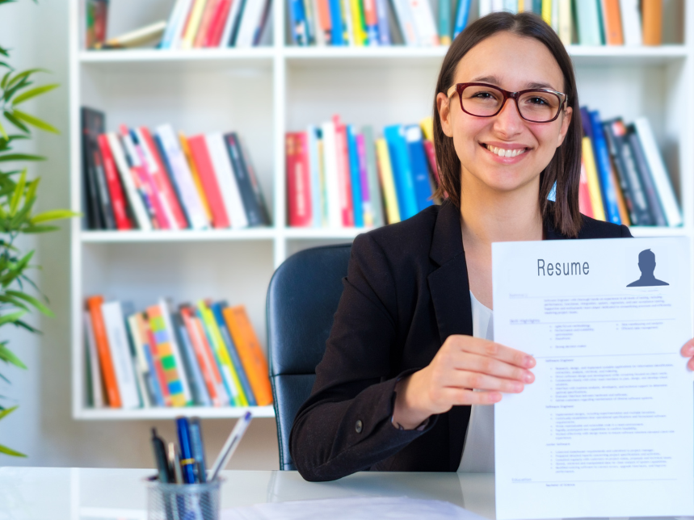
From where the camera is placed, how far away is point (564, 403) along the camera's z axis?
2.47 feet

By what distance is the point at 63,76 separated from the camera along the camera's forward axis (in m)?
2.30

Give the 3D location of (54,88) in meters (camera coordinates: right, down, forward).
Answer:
(-0.85, -0.50, 2.16)

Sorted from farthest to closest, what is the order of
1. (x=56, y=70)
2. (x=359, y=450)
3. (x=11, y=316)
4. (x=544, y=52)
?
(x=56, y=70)
(x=11, y=316)
(x=544, y=52)
(x=359, y=450)

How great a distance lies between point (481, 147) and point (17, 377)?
180 cm

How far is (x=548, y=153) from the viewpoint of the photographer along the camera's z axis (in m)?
1.14

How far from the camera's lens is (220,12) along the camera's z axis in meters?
2.07

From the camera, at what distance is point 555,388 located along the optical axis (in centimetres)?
75

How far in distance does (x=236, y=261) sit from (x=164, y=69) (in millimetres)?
619

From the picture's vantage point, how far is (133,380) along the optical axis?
82.5 inches

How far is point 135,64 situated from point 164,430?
111 centimetres

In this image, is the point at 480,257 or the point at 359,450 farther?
the point at 480,257

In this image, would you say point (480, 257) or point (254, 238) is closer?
point (480, 257)

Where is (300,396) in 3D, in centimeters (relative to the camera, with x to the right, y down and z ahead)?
(-8, 23, 124)

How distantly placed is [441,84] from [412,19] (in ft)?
2.78

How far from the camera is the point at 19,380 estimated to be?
2.33 metres

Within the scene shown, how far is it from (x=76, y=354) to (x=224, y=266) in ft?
1.69

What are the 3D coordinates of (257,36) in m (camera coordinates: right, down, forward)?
(-0.25, -0.63, 2.11)

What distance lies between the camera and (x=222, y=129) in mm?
2307

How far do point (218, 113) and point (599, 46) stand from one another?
1.13m

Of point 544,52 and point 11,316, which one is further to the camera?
point 11,316

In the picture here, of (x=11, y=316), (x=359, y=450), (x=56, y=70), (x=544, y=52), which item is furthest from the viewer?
(x=56, y=70)

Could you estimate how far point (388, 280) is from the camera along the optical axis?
1134 millimetres
